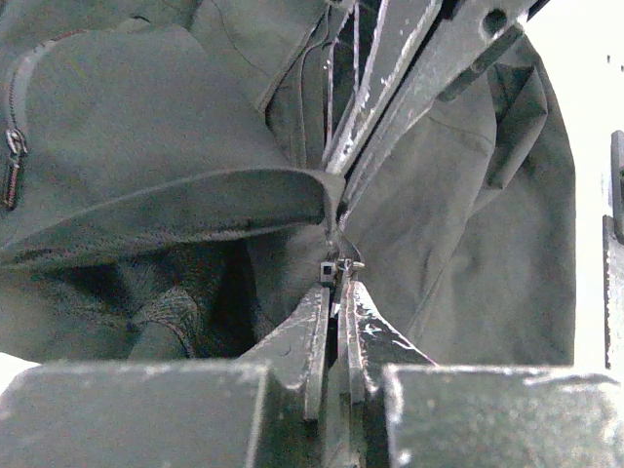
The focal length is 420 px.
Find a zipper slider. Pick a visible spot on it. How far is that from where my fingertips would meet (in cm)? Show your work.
Where the fingertips would meet: pixel (340, 291), depth ≈ 14.9 cm
Zipper slider: pixel (15, 140), depth ≈ 19.8 cm
Ahead = object depth − fingertip depth = 19.8 − 14.9 = 4.9 cm
Right of the fingertips ≈ -15.6 cm
Down from the fingertips ≈ -6.5 cm
Straight-line distance = √(ahead² + right² + down²) = √(4.9² + (-15.6)² + (-6.5)²) = 17.6 cm
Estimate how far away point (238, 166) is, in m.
0.20
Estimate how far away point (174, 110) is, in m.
0.21
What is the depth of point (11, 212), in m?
0.20
